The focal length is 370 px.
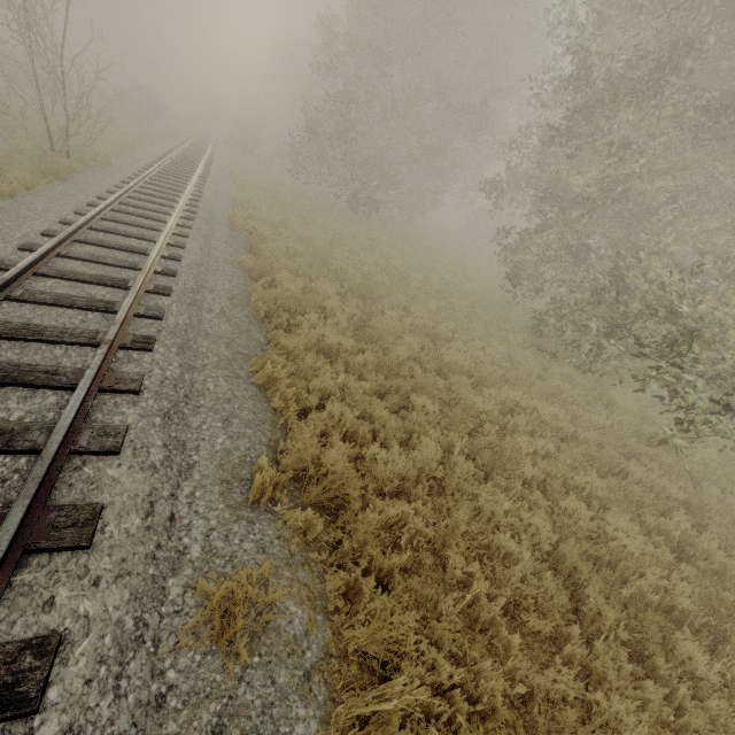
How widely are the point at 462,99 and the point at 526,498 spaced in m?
20.0

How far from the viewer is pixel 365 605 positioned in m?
3.67

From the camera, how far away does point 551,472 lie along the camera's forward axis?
6.45 meters

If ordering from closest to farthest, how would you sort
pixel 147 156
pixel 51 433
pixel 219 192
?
pixel 51 433
pixel 219 192
pixel 147 156

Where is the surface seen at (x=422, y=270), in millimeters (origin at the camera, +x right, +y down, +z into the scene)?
(2375, -4225, 16000)

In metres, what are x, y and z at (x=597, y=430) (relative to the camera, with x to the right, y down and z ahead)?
(5.43, 1.48, 8.67)

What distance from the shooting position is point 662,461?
8047 millimetres

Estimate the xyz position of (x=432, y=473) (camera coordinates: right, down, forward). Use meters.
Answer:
(0.95, 1.55, 5.36)

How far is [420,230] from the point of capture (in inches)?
1227

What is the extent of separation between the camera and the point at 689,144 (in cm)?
840

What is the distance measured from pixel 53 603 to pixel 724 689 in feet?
20.8

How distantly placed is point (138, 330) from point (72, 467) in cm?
274

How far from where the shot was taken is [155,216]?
10445 millimetres

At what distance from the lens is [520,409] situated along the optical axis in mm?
8117

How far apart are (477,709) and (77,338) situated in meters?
6.04

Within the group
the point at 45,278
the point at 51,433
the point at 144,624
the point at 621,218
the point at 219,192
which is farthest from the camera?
the point at 219,192

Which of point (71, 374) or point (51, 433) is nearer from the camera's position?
point (51, 433)

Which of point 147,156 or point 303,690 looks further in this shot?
point 147,156

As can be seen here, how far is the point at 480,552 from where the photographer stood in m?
4.49

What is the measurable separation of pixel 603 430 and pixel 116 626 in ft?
29.9

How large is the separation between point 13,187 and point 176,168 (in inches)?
417

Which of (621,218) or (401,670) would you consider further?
(621,218)
